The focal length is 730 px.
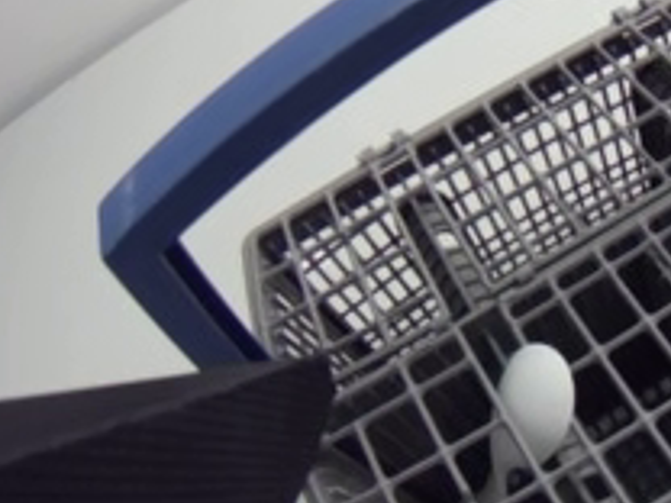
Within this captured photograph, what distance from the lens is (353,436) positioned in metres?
0.188

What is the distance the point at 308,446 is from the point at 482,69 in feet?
1.157

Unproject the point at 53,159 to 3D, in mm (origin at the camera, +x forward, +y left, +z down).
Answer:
(604, 251, -72)

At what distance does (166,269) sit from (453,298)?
90 mm

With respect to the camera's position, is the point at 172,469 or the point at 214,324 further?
the point at 214,324

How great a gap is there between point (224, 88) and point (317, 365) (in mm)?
53

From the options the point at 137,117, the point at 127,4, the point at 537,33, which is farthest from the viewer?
the point at 127,4

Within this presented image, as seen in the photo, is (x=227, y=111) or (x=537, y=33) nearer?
(x=227, y=111)

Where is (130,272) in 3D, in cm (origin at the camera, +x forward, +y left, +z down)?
(13.6, 3.9, 0.4)

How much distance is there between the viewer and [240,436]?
91 mm

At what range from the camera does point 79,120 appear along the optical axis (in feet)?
2.029

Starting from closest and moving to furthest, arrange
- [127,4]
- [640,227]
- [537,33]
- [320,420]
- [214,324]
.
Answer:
[320,420], [214,324], [640,227], [537,33], [127,4]

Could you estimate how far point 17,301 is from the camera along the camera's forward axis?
515 mm

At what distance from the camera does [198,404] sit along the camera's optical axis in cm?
8.2

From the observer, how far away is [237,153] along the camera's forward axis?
0.126 metres

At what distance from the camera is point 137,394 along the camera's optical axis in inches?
3.17

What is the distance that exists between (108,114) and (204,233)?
8.42 inches

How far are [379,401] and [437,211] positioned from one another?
6.5cm

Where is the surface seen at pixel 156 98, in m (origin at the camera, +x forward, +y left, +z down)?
(0.574, 0.149, -0.118)

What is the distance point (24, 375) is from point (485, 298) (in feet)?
1.254

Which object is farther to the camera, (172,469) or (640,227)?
(640,227)

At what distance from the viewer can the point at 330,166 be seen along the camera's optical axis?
433 mm

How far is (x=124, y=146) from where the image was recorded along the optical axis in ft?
1.824
